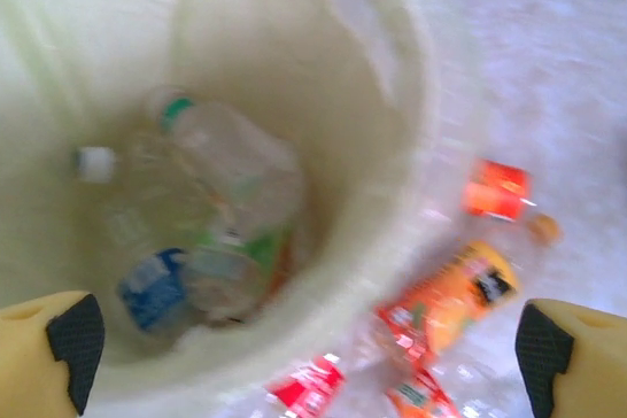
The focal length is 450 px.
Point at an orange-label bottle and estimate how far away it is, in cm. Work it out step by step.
Location: (432, 315)
Edge pixels: (391, 344), (508, 261)
Size in the image = sqrt((508 - 391)^2 + (344 - 261)^2) = 143 px
True size ≈ 12.8 cm
Distance from the camera = focal length * true size / size in the image = 450 * 12.8 / 143 = 40.3 cm
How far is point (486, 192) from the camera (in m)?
0.43
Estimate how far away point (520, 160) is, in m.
0.52
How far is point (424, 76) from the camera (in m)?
0.19
